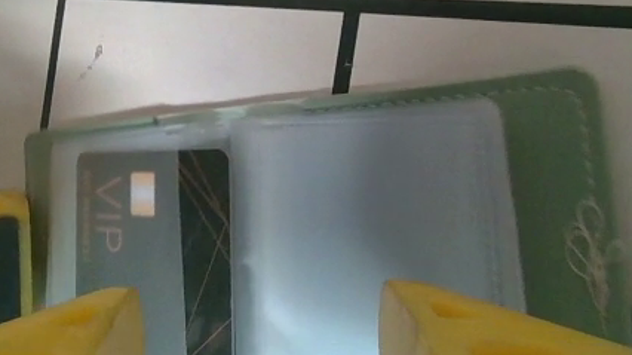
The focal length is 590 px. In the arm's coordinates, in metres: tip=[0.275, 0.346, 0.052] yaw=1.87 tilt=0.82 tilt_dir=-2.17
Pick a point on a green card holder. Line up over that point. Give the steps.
Green card holder: at (551, 161)
Spot straight below the gripper: (357, 281)
Offset right in the picture ~ 0.039 m
Offset up in the picture ~ 0.024 m
Picture right, in the arm's axes = (cos(yaw), sin(yaw)) = (cos(1.87), sin(1.87)) = (-0.295, 0.956)
Picture up, in the arm's axes = (-sin(yaw), cos(yaw)) = (-0.956, -0.295)
Move = offset right * picture right + offset up * picture up = 0.039 * (-0.295, 0.956) + 0.024 * (-0.956, -0.295) = (-0.034, 0.030) m
New position = tip + move = (0.275, 0.346) + (-0.034, 0.030) = (0.241, 0.376) m
Length of the move = sqrt((-0.034)**2 + 0.030**2) = 0.045 m
Lined up before the move (within 0.02 m)? 0.045 >= 0.02, so no
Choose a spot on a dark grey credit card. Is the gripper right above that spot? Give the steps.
Dark grey credit card: at (150, 250)
Spot straight below the gripper: (357, 281)
Offset right in the picture ~ -0.057 m
Offset up in the picture ~ 0.004 m
Picture right, in the arm's axes = (cos(yaw), sin(yaw)) = (cos(1.87), sin(1.87)) = (-0.295, 0.956)
Picture up, in the arm's axes = (-sin(yaw), cos(yaw)) = (-0.956, -0.295)
Move = offset right * picture right + offset up * picture up = -0.057 * (-0.295, 0.956) + 0.004 * (-0.956, -0.295) = (0.013, -0.056) m
New position = tip + move = (0.275, 0.346) + (0.013, -0.056) = (0.288, 0.290) m
Length of the move = sqrt(0.013**2 + (-0.056)**2) = 0.057 m
Lined up (within 0.02 m)? 0.057 >= 0.02, so no
